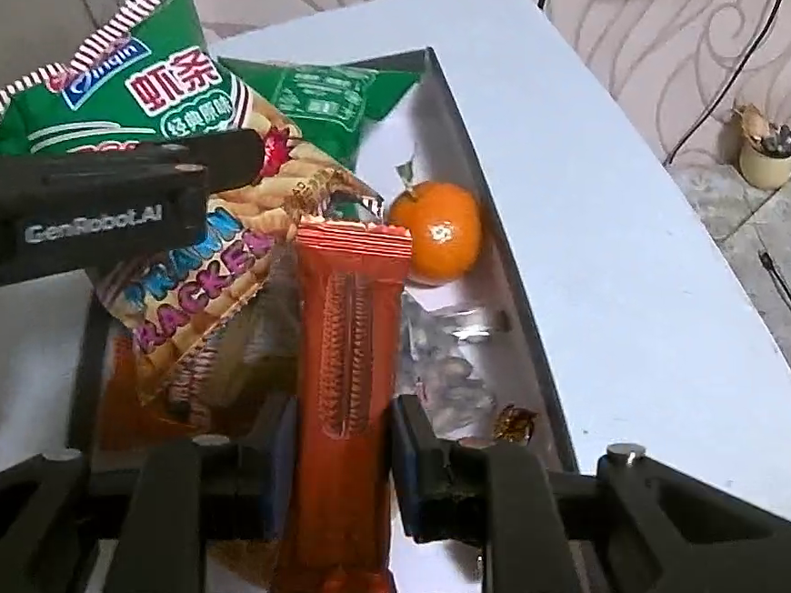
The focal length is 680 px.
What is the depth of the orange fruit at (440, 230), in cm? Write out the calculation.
True size ≈ 4.2 cm
Endpoints: (420, 182), (459, 276)
Size in the image = √((459 − 420)² + (276 − 182)²) = 102 px
Distance = focal length × true size ÷ size in the image = 680 × 4.2 ÷ 102 = 28.0 cm
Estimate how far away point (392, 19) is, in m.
0.47
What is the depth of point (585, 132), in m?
0.34
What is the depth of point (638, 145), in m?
0.33
